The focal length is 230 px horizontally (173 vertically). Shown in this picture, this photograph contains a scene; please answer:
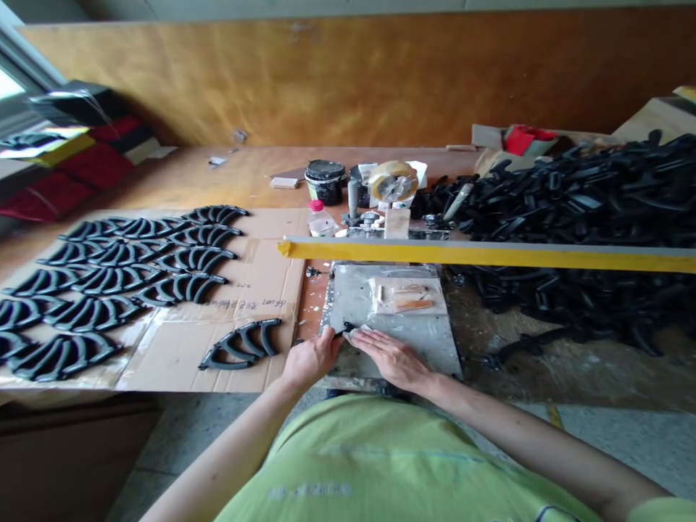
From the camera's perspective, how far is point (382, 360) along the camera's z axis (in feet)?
1.18

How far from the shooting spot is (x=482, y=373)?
0.47 m

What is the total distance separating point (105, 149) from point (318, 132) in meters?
0.91

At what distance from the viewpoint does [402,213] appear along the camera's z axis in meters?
0.42

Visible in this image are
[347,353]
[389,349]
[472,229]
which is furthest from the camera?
[472,229]

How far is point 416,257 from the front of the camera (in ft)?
0.48

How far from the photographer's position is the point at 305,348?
390mm

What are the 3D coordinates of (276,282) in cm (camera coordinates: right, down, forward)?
(-19.1, 7.7, 60.5)

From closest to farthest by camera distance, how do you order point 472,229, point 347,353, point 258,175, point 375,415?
point 375,415 → point 347,353 → point 472,229 → point 258,175

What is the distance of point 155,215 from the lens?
787 mm

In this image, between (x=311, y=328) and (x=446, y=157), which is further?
(x=446, y=157)

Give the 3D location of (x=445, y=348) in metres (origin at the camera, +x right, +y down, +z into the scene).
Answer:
(0.187, 0.225, 0.438)

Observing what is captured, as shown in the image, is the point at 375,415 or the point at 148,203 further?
the point at 148,203

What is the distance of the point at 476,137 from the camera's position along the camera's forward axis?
2.483ft

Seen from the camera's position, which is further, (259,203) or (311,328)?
(259,203)

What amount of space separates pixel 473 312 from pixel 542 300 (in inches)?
5.78

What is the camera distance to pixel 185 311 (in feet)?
1.85

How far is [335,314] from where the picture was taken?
0.49 metres

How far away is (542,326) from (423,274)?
32.8 centimetres

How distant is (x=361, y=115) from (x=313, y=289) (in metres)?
1.00

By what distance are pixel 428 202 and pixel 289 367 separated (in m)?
0.68

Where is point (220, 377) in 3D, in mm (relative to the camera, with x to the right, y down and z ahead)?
(-261, 317, 464)

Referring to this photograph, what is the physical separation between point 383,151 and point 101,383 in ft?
4.52
